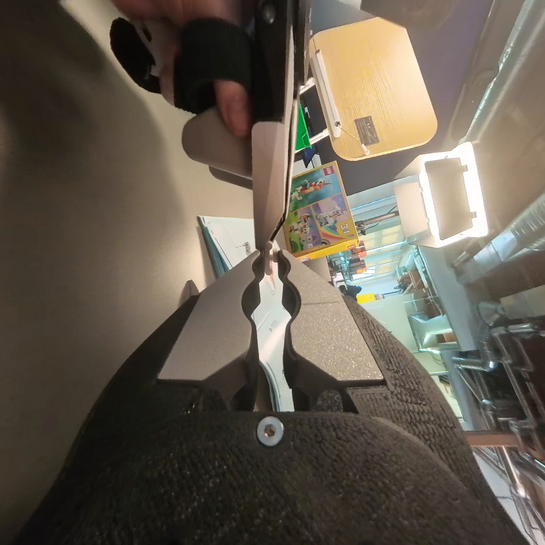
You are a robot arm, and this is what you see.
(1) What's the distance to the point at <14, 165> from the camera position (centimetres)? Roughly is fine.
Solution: 9cm.
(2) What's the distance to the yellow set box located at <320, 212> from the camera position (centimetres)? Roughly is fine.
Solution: 48cm.
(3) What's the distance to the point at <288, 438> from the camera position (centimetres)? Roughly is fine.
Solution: 5cm.
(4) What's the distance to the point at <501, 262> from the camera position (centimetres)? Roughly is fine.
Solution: 303cm.
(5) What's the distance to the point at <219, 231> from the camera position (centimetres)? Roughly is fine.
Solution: 22cm.
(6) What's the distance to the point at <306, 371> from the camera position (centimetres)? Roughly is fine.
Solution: 7cm.
